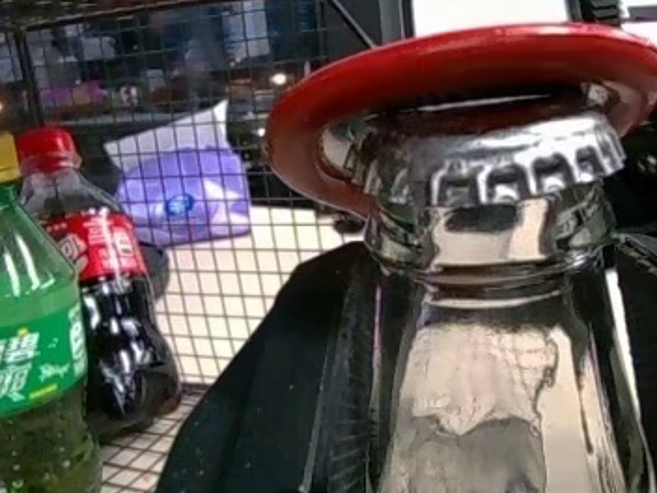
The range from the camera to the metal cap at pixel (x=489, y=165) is 73 mm.
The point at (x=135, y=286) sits 376 mm from the camera.
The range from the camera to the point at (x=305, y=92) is 75 mm.
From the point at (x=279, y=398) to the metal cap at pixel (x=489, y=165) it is 30 mm.
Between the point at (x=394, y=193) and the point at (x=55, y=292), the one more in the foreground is the point at (x=394, y=193).
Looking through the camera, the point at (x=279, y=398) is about 71 mm away.
